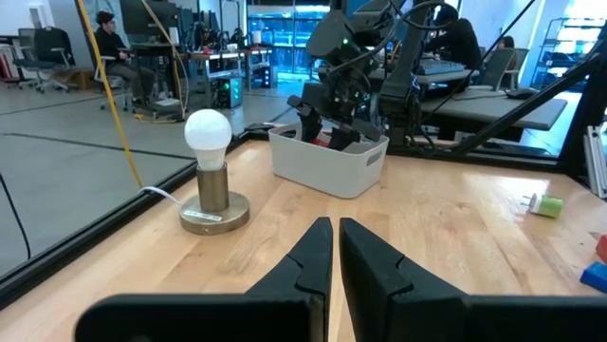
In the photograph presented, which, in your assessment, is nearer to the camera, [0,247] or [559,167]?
[559,167]

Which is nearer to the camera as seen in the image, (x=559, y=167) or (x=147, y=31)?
(x=559, y=167)

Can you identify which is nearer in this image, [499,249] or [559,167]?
[499,249]

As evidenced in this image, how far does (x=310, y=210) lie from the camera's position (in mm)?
481

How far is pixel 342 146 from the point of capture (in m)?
0.54

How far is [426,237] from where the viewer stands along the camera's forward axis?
1.381ft

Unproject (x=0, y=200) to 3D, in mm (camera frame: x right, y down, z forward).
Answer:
(-2010, 176, 2002)

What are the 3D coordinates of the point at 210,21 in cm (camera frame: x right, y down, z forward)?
(-137.6, -218.7, 437.2)

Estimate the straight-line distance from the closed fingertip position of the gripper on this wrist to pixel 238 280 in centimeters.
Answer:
26.0

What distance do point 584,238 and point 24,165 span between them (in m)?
3.44

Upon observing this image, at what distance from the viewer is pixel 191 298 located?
0.04 m

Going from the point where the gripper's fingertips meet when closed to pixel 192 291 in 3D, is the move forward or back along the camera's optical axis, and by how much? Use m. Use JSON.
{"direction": "forward", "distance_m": 0.208}

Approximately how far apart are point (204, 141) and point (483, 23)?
469.3cm

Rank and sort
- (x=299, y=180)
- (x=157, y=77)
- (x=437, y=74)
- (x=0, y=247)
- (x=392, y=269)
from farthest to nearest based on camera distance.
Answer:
1. (x=157, y=77)
2. (x=0, y=247)
3. (x=437, y=74)
4. (x=299, y=180)
5. (x=392, y=269)

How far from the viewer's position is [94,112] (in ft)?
13.91

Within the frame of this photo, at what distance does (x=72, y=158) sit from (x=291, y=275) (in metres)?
3.37

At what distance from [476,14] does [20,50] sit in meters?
6.48

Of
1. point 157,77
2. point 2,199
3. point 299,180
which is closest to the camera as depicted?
point 299,180

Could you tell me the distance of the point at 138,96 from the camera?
3.81 meters

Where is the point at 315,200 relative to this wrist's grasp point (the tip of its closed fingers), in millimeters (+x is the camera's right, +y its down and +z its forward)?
(5, 25, 398)

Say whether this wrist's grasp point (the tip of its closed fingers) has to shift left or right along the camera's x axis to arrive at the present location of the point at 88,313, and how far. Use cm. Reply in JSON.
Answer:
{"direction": "left", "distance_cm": 3.6}

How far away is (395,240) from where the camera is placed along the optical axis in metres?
0.41

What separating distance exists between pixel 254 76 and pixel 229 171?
15.024 feet

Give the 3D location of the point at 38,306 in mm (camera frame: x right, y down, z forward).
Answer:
(-257, 127, 292)

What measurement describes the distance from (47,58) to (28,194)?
3690 millimetres

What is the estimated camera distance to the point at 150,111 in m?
3.92

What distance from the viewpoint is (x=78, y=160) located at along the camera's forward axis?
2.67m
